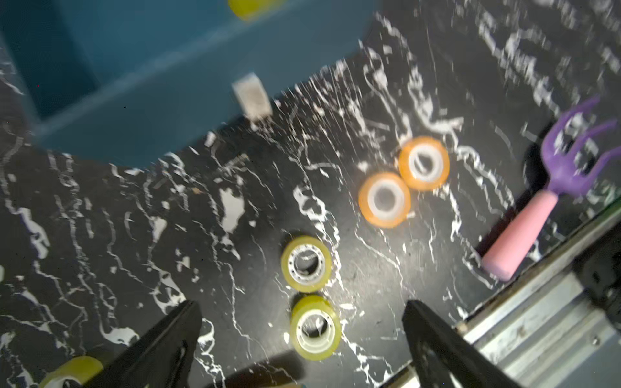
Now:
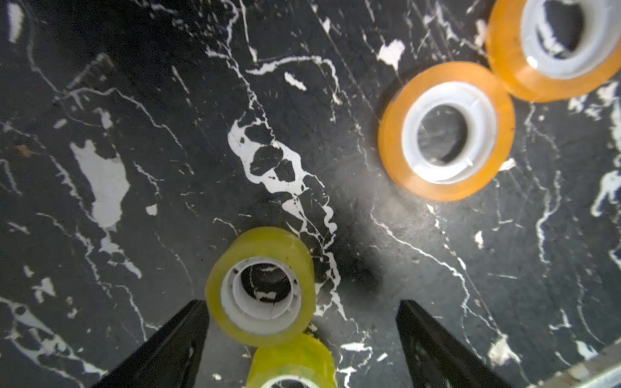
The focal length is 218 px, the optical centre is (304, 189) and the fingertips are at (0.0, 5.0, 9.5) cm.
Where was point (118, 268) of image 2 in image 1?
[228, 253]
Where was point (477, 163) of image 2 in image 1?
[398, 212]
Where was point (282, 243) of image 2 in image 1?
[317, 241]
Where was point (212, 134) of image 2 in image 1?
[286, 191]
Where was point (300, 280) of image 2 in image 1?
[324, 260]
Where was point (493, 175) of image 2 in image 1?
[405, 217]
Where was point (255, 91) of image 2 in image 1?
[307, 176]
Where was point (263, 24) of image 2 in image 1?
[313, 151]
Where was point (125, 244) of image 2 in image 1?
[235, 240]
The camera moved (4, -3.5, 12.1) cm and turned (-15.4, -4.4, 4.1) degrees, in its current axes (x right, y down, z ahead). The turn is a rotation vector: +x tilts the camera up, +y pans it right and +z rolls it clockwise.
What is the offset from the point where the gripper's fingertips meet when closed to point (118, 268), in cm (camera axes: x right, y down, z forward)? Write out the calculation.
Same point in image 1: (228, 253)
Lens distortion: small
Without the rotation = (228, 253) rotated by (15.4, 4.4, -4.1) degrees = (252, 196)
Parallax in x = 252 - 118 = 134 px
Pixels from centre = 252 - 304 = -52 px
Depth = (focal length * move right - pixels from centre * move ahead) / parallax = (218 * 4 - (-52) * 12.1) / 134 = (872 - (-629.2)) / 134 = 1501.2 / 134 = 11.2 cm
Right of the camera: about -9.6 cm
Down from the camera: about 3.8 cm
From the fingertips = (right, down, depth) - fingertips = (-9.6, 3.8, 11.2) - (0.0, 5.0, 9.5) = (-9.6, -1.2, 1.7) cm
Between the fingers? no
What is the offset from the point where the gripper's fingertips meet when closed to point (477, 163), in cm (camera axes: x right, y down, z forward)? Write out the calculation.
Same point in image 1: (398, 212)
Lens distortion: small
Without the rotation = (398, 212) rotated by (15.4, 4.4, -4.1) degrees = (419, 145)
Parallax in x = 419 - 477 = -58 px
Pixels from centre = 419 - 304 = 115 px
Depth = (focal length * move right - pixels from centre * move ahead) / parallax = (218 * 4 - 115 * 12.1) / (-58) = (872 - 1391.5) / (-58) = -519.5 / (-58) = 9.0 cm
Right of the camera = (x - centre x) * depth / focal length = (477 - 304) * 9.0 / 218 = 7.1 cm
Down from the camera = (y - centre y) * depth / focal length = (163 - 189) * 9.0 / 218 = -1.1 cm
From the fingertips = (right, down, depth) - fingertips = (7.1, -1.1, 9.0) - (0.0, 5.0, 9.5) = (7.1, -6.1, -0.5) cm
Between the fingers? no
